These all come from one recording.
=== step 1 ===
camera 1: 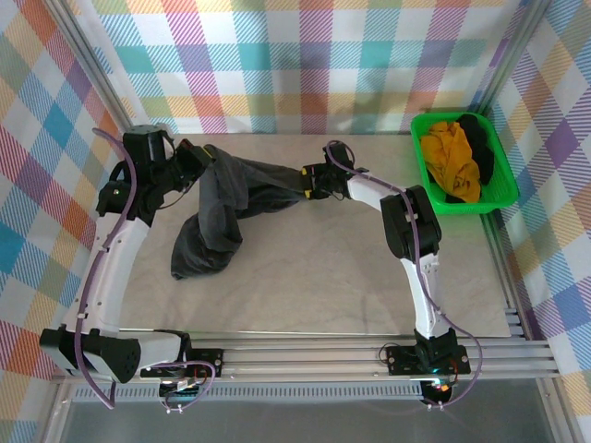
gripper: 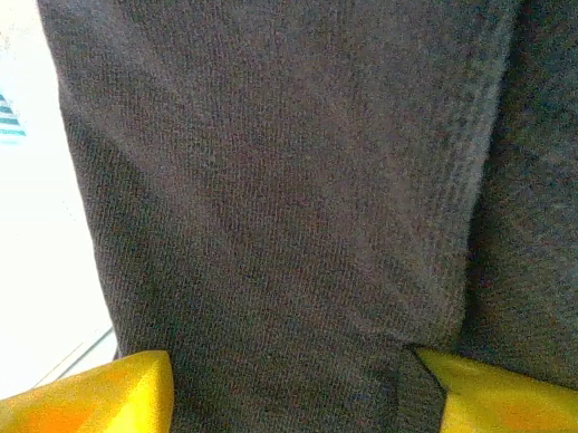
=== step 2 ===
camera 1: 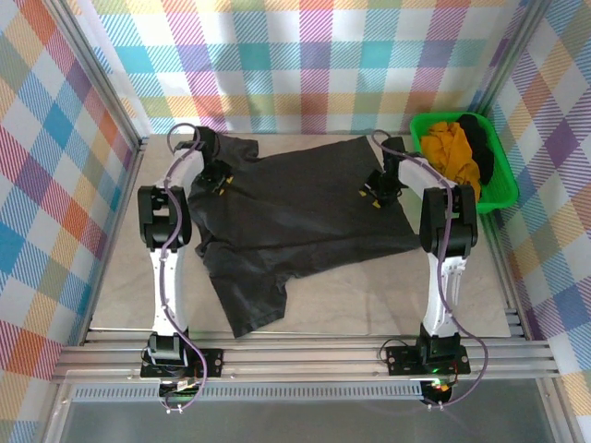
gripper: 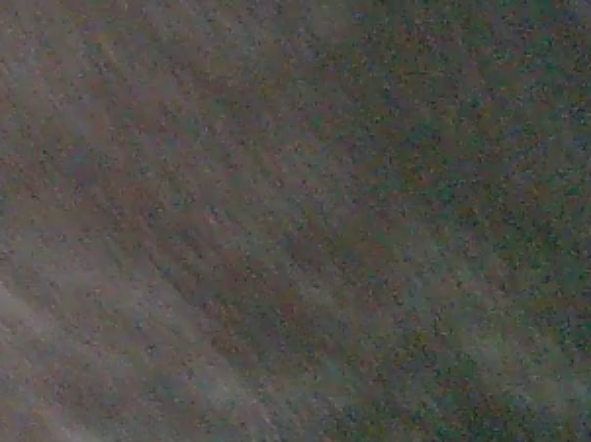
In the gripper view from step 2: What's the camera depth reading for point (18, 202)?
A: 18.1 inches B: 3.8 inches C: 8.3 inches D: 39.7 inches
B
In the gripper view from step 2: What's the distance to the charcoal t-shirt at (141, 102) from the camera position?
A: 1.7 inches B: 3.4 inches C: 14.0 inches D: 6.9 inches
B
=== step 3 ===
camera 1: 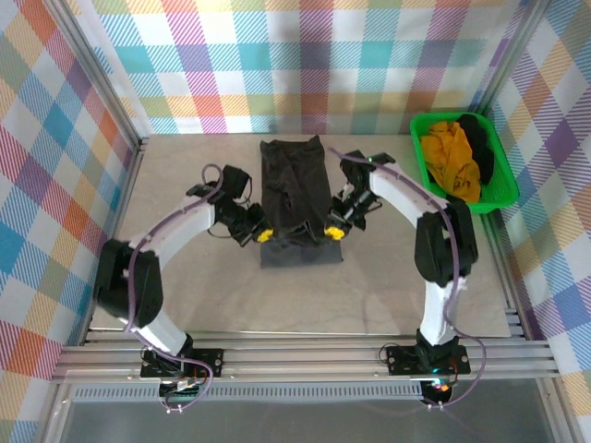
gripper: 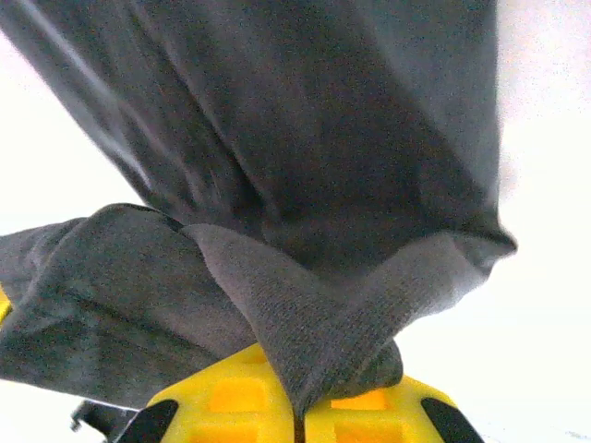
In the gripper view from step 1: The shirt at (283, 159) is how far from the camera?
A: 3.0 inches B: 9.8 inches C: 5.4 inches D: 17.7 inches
A
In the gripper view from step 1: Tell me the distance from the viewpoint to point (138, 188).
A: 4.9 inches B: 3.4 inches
B
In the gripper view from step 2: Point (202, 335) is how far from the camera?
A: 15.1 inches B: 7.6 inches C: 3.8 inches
C
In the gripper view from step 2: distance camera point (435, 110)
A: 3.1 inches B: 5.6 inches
A
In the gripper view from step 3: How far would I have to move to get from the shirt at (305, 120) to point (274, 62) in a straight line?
1.0 inches
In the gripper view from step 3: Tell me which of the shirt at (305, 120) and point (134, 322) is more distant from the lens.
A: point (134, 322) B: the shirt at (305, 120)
B
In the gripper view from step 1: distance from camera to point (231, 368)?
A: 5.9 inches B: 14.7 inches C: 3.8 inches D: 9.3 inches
C
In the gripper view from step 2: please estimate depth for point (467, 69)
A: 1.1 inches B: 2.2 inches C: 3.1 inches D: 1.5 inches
C
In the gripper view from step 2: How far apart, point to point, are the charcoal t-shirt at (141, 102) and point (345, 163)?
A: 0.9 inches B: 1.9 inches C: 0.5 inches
A
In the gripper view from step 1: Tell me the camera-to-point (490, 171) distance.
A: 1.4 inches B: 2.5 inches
B
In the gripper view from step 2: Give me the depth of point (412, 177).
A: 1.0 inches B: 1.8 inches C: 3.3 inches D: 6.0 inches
C
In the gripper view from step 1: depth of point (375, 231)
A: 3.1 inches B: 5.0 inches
A
